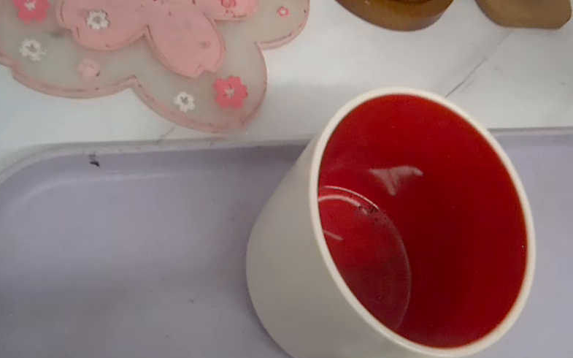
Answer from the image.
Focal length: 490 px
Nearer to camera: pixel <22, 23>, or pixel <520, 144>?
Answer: pixel <22, 23>
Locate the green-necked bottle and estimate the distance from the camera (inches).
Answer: can't see any green-necked bottle
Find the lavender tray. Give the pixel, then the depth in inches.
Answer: <136, 336>, 7.4 in
